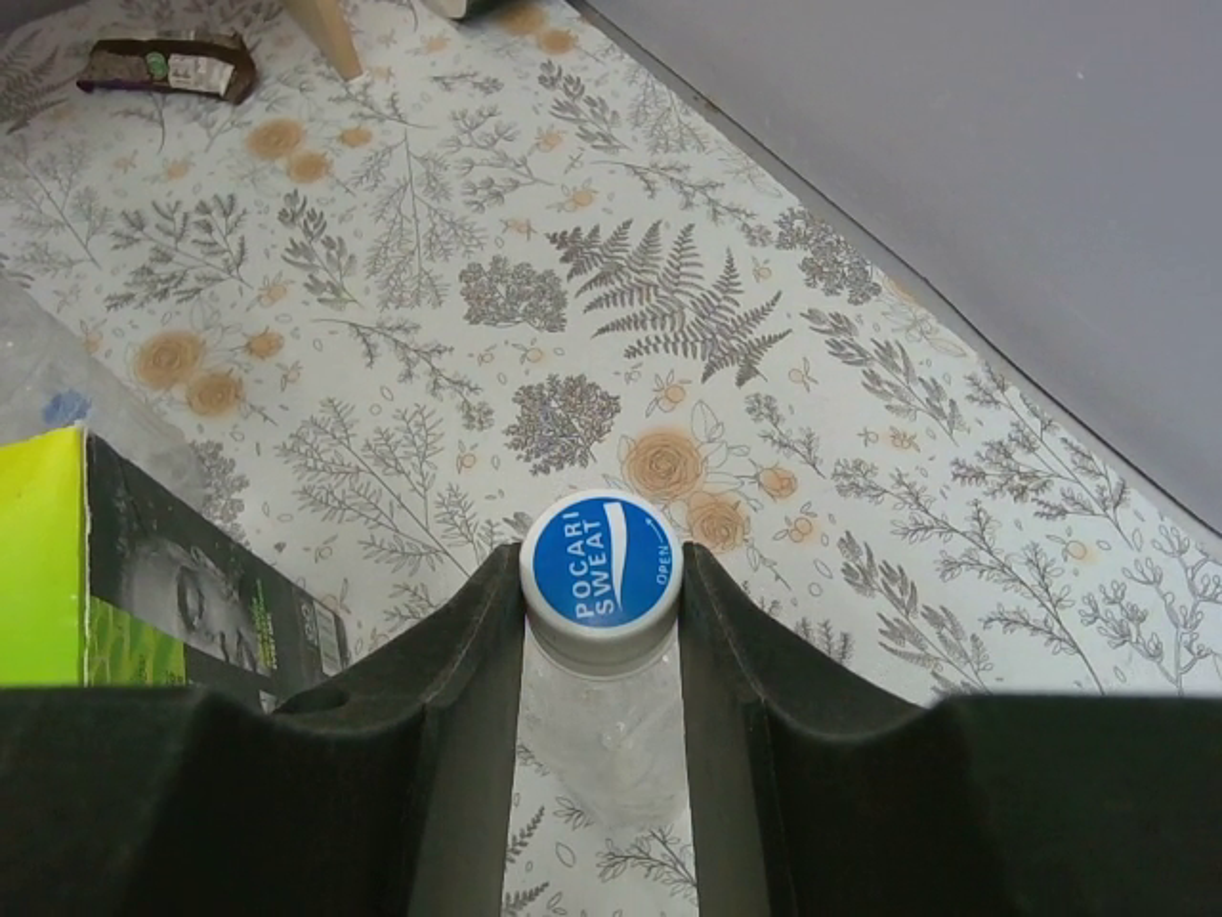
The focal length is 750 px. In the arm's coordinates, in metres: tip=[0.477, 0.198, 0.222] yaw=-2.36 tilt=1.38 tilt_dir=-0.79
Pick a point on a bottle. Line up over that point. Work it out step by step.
Bottle: at (621, 545)
Spot straight below the gripper: (604, 563)
Error right in the picture ≈ 0.004 m
Error up in the picture ≈ -0.004 m
Picture right, in the arm's axes = (cos(yaw), sin(yaw)) = (cos(-2.36), sin(-2.36)) = (-0.710, -0.704)
Picture up, in the arm's axes = (-sin(yaw), cos(yaw)) = (0.704, -0.710)
Move = error right × picture right + error up × picture up = 0.004 × (-0.710, -0.704) + (-0.004) × (0.704, -0.710) = (-0.006, 0.000) m
New position = tip + move = (0.477, 0.198) + (-0.006, 0.000) = (0.471, 0.198) m
Distance to move = √((-0.006)² + 0.000²) = 0.006 m
Lined up before moving (within 0.02 m)? 0.006 < 0.02, so yes
